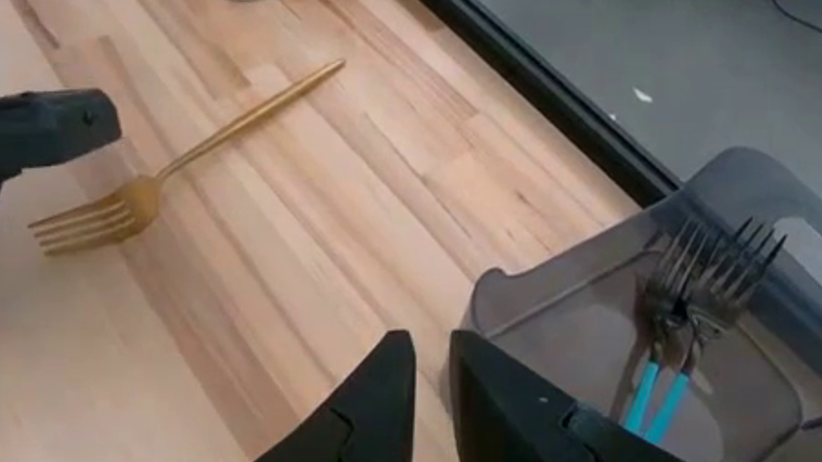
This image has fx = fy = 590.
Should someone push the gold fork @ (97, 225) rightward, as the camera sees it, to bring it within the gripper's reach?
yes
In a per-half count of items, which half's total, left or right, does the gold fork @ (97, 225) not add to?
right
